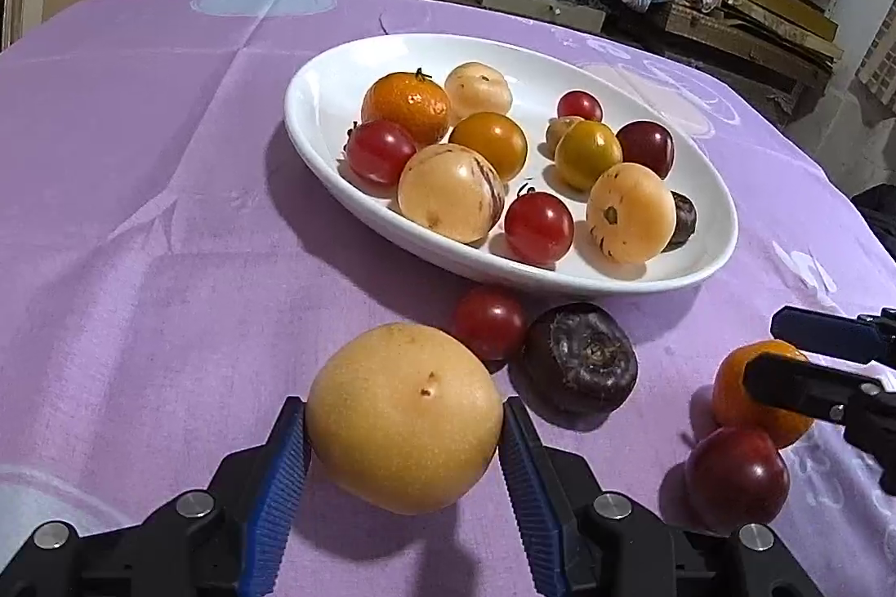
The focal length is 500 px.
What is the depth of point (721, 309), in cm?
23.4
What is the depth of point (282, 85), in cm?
32.6
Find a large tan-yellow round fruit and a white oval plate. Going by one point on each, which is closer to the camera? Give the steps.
Large tan-yellow round fruit: pixel (405, 412), depth ≈ 10.4 cm
White oval plate: pixel (323, 95), depth ≈ 26.4 cm
Depths: 10.4 < 26.4
Answer: large tan-yellow round fruit
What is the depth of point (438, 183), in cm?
19.6
